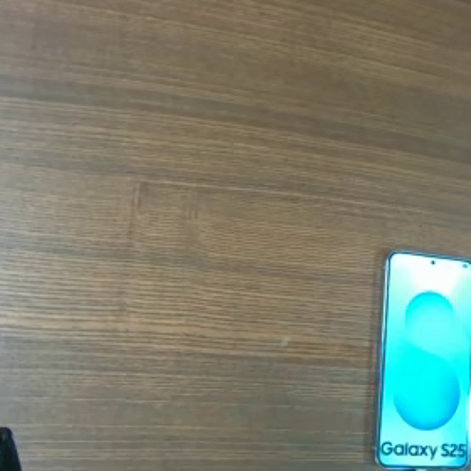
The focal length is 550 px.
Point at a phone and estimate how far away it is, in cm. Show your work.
Location: (431, 281)
Endpoints: (423, 467), (430, 254)
Size in pixels = √((430 - 423)² + (467 - 254)²) = 213 px
Real size ≈ 14.6 cm
Distance from the camera = focal length × real size / size in pixels = 550 × 14.6 / 213 = 37.7 cm
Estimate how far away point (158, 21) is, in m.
0.361
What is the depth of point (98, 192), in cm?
33.7
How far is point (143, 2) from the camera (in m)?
0.360
